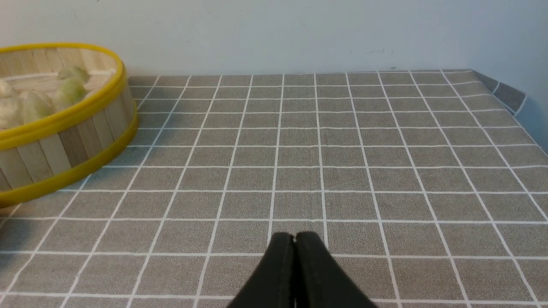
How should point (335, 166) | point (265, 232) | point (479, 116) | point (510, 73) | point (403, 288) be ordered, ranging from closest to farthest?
point (403, 288), point (265, 232), point (335, 166), point (479, 116), point (510, 73)

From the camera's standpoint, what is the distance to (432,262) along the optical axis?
296 millimetres

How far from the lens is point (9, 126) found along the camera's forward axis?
41.9 centimetres

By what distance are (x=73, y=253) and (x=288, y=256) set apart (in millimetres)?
281

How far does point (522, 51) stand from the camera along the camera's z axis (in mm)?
567

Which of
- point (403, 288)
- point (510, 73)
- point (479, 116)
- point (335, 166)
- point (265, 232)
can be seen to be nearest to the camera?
point (403, 288)

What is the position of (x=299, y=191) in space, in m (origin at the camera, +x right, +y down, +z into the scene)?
(0.016, 0.029, 0.369)

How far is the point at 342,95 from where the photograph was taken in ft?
1.746

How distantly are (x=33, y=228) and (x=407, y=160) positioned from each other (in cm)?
35.8

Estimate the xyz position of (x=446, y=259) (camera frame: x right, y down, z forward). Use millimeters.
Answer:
(125, 75, 298)

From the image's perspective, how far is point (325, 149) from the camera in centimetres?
42.6

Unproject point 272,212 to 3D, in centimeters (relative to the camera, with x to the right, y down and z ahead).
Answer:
(-0.9, 4.6, 34.7)

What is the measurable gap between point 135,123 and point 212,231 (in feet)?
0.679

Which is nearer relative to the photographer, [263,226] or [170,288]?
[170,288]

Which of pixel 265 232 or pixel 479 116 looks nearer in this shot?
pixel 265 232

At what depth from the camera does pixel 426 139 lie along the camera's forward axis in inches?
17.17

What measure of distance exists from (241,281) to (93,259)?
12.2cm

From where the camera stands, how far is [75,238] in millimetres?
329

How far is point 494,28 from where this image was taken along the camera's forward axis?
21.64 inches

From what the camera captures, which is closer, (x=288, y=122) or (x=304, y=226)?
(x=304, y=226)

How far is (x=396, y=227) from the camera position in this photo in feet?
1.072

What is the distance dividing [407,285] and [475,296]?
45 millimetres

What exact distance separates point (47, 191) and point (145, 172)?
0.090 metres
